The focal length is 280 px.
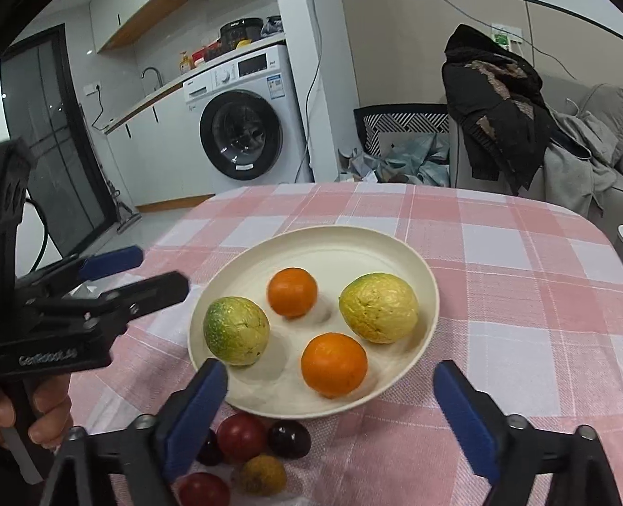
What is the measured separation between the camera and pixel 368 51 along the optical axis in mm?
1267

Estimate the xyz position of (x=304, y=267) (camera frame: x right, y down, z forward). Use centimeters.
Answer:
(-0.6, 1.3, 26.8)

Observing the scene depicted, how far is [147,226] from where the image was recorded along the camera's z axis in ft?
6.14

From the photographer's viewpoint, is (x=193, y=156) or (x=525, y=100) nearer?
(x=525, y=100)

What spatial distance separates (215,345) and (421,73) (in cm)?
163.9

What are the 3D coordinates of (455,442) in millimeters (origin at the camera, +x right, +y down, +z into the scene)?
(81, 105, 116)

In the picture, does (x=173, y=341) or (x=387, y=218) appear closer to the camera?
(x=173, y=341)

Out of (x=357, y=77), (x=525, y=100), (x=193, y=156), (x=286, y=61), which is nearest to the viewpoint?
(x=525, y=100)

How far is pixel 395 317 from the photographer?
15.7cm

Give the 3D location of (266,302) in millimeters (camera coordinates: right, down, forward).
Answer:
(-40, 43, 242)

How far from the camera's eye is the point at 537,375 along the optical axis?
0.425ft

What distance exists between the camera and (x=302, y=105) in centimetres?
110.3

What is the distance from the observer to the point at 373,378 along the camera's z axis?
0.16 m

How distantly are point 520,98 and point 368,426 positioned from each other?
3.271 ft

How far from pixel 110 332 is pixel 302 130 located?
123.4cm

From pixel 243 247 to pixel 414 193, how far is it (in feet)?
0.79

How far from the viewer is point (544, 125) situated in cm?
59.8

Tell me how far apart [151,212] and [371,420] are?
244.8 cm

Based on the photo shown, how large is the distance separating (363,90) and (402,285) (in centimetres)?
161.2

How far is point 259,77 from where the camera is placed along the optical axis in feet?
3.41

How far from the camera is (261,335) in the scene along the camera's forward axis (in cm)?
18.0

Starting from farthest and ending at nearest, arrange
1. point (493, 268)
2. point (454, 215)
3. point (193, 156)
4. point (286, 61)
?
1. point (193, 156)
2. point (286, 61)
3. point (454, 215)
4. point (493, 268)

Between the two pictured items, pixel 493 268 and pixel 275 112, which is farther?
pixel 275 112
